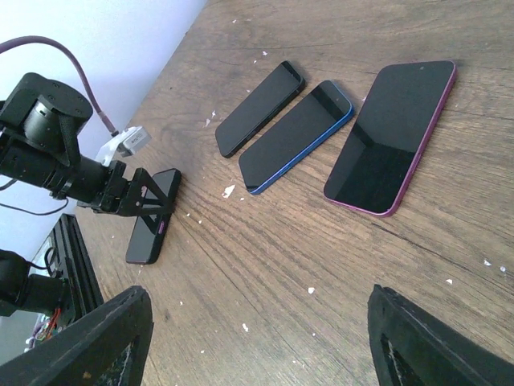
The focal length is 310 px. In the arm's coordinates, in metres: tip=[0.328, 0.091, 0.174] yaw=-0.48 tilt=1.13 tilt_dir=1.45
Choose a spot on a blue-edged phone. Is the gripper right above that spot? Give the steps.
Blue-edged phone: at (324, 112)
Going straight down, the gripper lands at: (410, 354)
Gap right in the image ≈ -0.027 m
Gap up in the image ≈ 0.234 m
Image right, in the arm's axes = (cos(yaw), sin(yaw)) = (cos(-0.48), sin(-0.48)) = (0.887, -0.462)
Image up, in the arm's axes = (-sin(yaw), cos(yaw)) = (0.462, 0.887)
Move = gap right × image right + gap up × image up = -0.027 × (0.887, -0.462) + 0.234 × (0.462, 0.887) = (0.084, 0.220) m
Goal = tip + move = (0.328, 0.091) + (0.084, 0.220) = (0.412, 0.311) m
Length of the move = √(0.084² + 0.220²) = 0.235 m
Lined up (within 0.02 m)? 0.235 ≥ 0.02, so no
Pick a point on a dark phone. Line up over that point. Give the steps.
Dark phone: at (284, 84)
Going straight down, the gripper lands at: (410, 354)
Gap right in the image ≈ -0.072 m
Gap up in the image ≈ 0.313 m
Image right, in the arm's axes = (cos(yaw), sin(yaw)) = (cos(-0.48), sin(-0.48)) = (0.887, -0.462)
Image up, in the arm's axes = (-sin(yaw), cos(yaw)) = (0.462, 0.887)
Move = gap right × image right + gap up × image up = -0.072 × (0.887, -0.462) + 0.313 × (0.462, 0.887) = (0.081, 0.311) m
Goal = tip + move = (0.328, 0.091) + (0.081, 0.311) = (0.409, 0.402) m
Length of the move = √(0.081² + 0.311²) = 0.321 m
Lined up before moving (within 0.02 m)? 0.321 ≥ 0.02, so no
